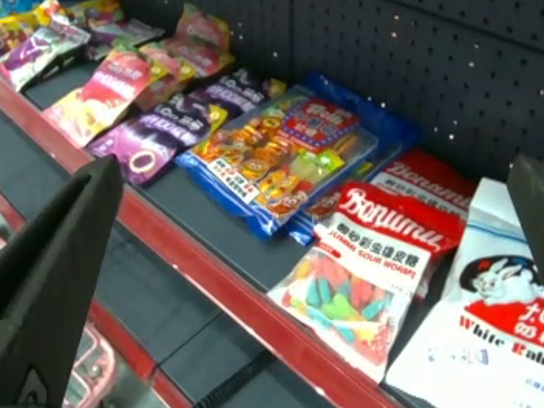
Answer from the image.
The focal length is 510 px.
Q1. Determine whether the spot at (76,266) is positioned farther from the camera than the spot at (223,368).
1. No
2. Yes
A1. 1. No

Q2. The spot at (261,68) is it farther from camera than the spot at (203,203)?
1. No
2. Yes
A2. 2. Yes

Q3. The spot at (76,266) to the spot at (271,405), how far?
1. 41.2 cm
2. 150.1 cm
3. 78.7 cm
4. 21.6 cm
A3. 3. 78.7 cm

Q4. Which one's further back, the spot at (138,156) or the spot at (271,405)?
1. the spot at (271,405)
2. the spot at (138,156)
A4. 1. the spot at (271,405)

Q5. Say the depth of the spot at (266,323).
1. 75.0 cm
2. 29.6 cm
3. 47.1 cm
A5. 3. 47.1 cm

